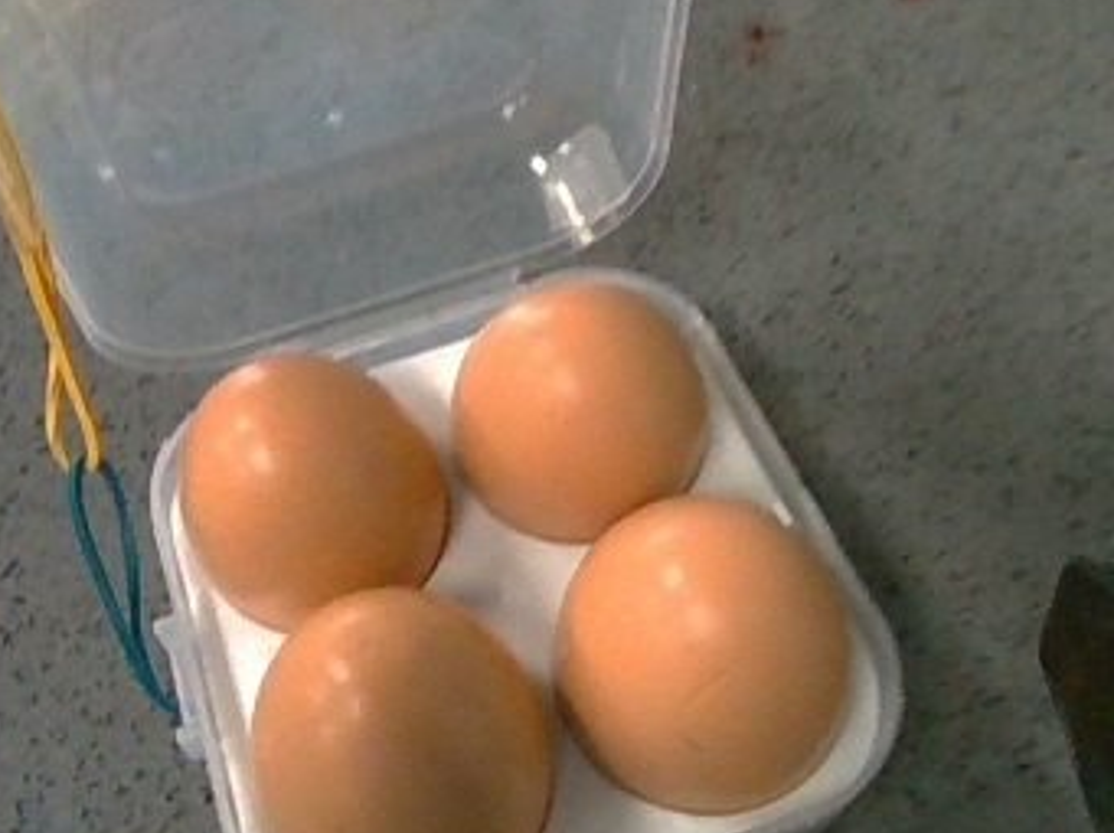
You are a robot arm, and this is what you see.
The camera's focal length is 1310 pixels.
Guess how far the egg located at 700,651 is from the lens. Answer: 17.3 cm
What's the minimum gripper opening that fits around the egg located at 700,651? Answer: 4.0 cm
